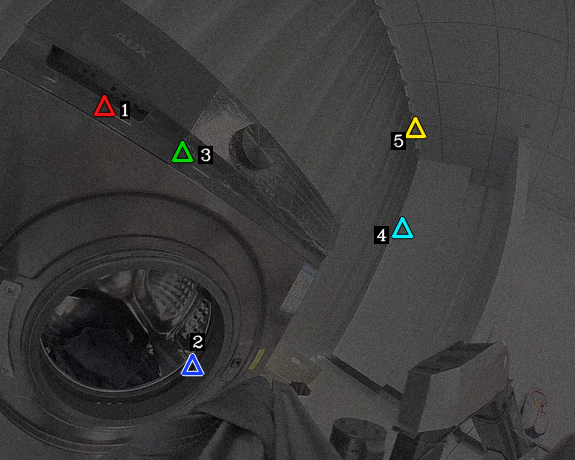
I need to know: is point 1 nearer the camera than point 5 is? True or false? true
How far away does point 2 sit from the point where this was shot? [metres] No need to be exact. 0.36 m
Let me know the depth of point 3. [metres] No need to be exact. 0.22 m
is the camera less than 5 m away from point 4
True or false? true
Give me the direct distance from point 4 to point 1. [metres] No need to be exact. 2.83 m
